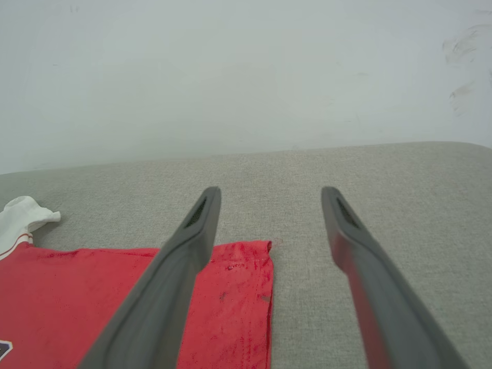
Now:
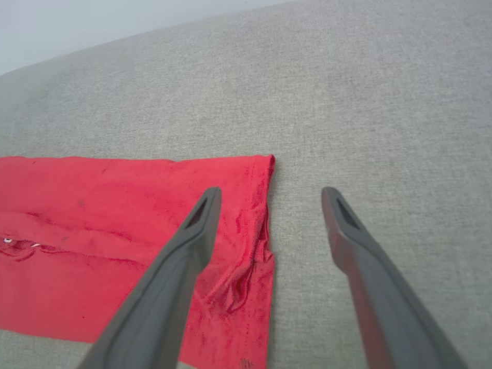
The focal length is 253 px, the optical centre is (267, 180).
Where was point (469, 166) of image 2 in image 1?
[463, 349]
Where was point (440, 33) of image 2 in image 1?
[413, 201]
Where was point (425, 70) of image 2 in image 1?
[406, 238]
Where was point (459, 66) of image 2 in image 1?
[434, 235]
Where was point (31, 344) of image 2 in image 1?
out of view
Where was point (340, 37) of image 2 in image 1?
hidden
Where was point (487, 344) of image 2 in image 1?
out of view
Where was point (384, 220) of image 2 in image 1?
out of view
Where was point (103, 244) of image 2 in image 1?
out of view
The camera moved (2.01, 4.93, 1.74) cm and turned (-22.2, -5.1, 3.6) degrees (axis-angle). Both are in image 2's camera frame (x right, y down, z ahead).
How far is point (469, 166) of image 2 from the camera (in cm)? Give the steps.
In image 1: (463, 349)
Lens distortion: too large to triangulate
Depth by eye ≈ 17.2 cm
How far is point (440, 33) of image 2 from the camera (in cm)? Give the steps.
In image 1: (413, 201)
Lens distortion: too large to triangulate
Depth by eye ≈ 24.2 cm
